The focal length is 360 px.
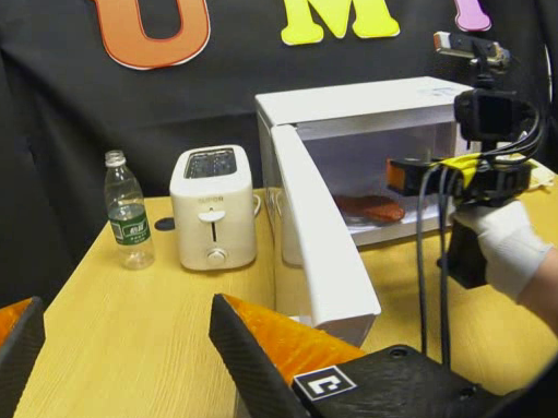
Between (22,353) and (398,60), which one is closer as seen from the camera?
(22,353)

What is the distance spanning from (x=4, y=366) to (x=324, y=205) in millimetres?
202

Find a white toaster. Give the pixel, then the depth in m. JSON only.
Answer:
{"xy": [213, 207], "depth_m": 0.473}

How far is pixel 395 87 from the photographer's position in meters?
0.599

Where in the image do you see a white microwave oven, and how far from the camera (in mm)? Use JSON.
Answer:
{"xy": [365, 104], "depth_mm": 490}

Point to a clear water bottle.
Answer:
(129, 211)

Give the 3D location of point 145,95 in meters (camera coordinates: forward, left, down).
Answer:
(0.728, 0.302, -0.302)

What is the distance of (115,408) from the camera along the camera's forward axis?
282mm

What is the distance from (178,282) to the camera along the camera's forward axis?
1.640ft

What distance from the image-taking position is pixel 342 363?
0.100 meters

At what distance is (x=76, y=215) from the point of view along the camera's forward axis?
2.666 feet

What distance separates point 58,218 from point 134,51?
54.1 cm

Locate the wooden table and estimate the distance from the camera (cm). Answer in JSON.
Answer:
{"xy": [138, 407], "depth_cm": 29.1}

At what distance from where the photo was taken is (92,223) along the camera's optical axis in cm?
83.3

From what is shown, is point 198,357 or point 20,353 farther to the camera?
point 198,357

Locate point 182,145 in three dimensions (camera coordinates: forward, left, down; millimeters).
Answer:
(803, 229, -173)

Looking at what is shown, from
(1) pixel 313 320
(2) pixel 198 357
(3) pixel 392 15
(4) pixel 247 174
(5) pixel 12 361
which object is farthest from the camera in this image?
(3) pixel 392 15

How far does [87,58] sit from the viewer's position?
63.7 cm

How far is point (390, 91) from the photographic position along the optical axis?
1.879 ft

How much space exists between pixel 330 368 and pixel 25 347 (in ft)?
0.345

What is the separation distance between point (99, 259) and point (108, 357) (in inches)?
9.71
